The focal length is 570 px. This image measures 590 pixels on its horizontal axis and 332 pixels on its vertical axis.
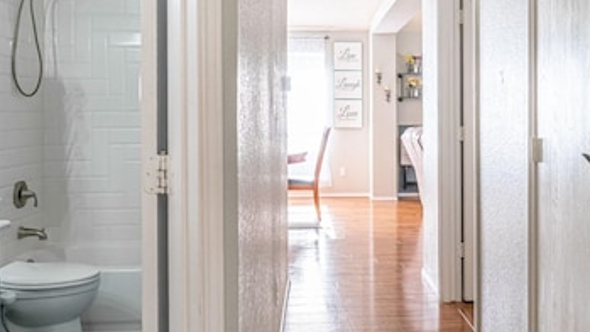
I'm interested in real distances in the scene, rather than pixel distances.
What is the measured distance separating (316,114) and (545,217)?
6.41 m

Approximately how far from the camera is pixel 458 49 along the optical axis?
3.67 meters

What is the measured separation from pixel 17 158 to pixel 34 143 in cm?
19

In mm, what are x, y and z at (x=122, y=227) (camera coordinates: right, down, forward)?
(-1039, 369, 3667)

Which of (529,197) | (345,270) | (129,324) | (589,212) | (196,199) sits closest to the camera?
(196,199)

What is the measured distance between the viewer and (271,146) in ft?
8.71

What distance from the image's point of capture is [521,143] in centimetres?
223

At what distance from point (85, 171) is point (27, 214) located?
39 centimetres

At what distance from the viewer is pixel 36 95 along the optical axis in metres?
3.63

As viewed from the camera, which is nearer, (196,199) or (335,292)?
(196,199)

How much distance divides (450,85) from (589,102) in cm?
209

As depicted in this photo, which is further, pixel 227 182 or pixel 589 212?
pixel 589 212

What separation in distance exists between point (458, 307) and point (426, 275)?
0.54m

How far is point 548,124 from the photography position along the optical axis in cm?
196

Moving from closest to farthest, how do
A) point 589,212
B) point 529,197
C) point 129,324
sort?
1. point 589,212
2. point 529,197
3. point 129,324

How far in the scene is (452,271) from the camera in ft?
12.2

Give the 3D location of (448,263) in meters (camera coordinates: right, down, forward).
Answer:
(1.03, 0.64, 3.71)

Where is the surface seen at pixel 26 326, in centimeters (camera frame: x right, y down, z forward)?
(-128, 76, 299)

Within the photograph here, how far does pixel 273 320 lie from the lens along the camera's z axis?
103 inches

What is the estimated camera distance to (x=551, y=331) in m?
1.96

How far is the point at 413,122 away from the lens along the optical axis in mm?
8337

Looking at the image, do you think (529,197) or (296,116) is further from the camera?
(296,116)

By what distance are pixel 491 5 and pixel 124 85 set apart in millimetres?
2229
